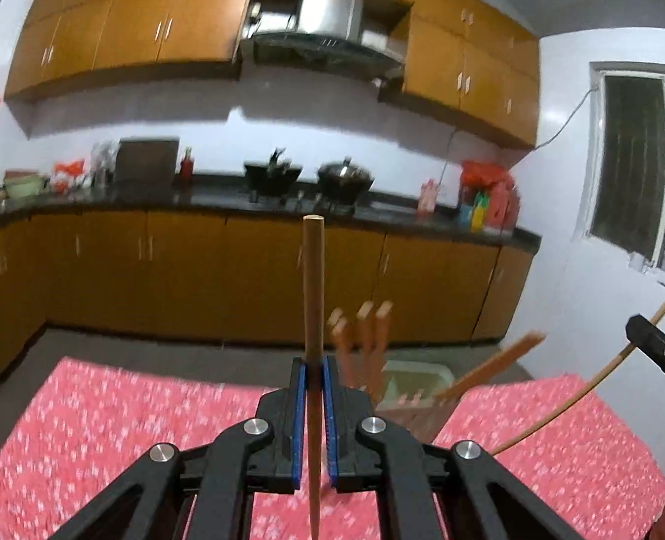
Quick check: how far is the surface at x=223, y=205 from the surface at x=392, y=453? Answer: 1.33 meters.
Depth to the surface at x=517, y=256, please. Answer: 1.74 meters.
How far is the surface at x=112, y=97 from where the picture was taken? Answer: 1.34 meters.
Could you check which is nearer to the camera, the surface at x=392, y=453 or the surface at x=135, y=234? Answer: The surface at x=392, y=453.
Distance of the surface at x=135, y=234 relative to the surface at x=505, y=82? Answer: 2.36 meters.
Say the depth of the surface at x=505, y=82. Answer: 1.52 meters.
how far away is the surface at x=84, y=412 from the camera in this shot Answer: 0.29 meters.
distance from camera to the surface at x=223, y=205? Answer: 1.26 meters.
